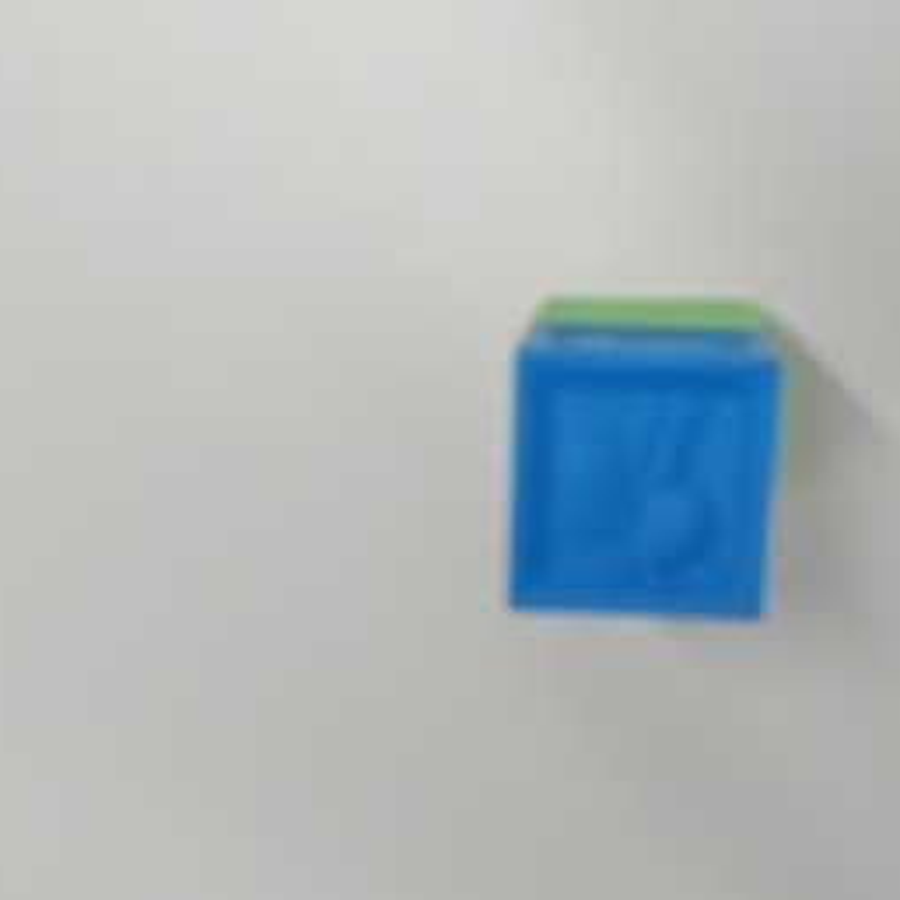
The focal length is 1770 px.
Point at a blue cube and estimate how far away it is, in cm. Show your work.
Pixel: (642, 397)
Edges: (518, 454), (777, 460)
Size in pixels = sqrt((777 - 518)**2 + (460 - 454)**2) = 259 px
Physical size ~ 5.3 cm
Distance from the camera = focal length * physical size / size in pixels = 1770 * 5.3 / 259 = 36.2 cm
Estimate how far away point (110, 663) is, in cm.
47.7
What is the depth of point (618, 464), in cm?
36.3
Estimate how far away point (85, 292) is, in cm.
45.1
